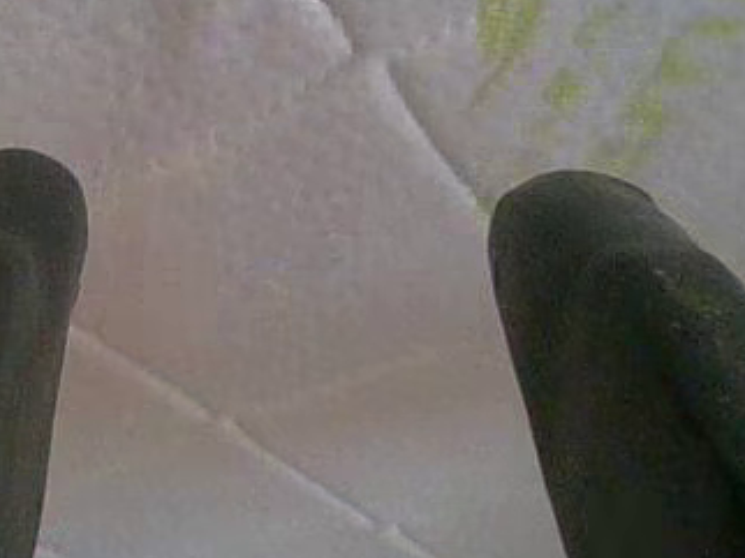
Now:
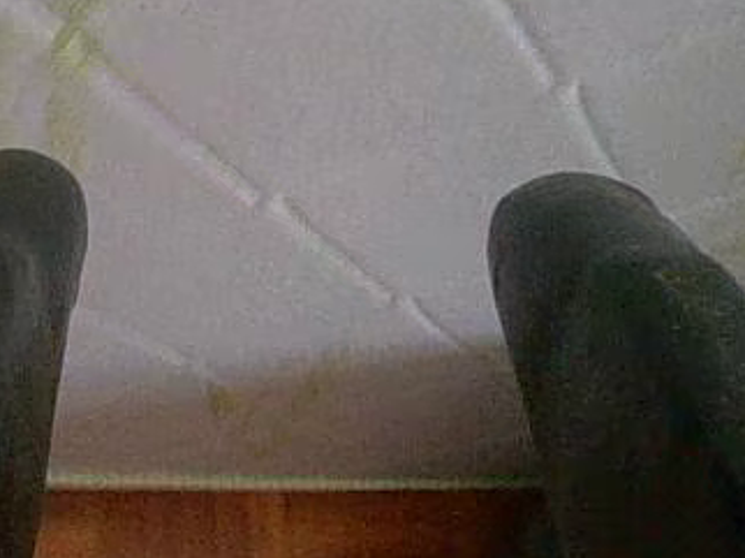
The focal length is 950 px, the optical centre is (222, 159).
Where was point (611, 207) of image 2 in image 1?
on the gripper
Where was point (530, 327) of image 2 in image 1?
on the gripper
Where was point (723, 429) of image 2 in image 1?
on the gripper
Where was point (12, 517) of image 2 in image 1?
on the gripper
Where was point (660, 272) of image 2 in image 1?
on the gripper
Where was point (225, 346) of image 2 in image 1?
out of view
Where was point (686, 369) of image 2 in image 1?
on the gripper
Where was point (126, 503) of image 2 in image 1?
out of view
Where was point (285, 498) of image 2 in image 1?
out of view
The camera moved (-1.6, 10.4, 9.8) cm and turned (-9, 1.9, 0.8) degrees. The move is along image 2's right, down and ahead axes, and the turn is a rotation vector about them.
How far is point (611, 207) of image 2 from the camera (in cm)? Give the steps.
Match in image 1: it moves with the camera, so can't triangulate
Estimated depth: about 8.8 cm
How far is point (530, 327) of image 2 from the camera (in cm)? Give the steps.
Match in image 1: it moves with the camera, so can't triangulate
Estimated depth: about 9.3 cm
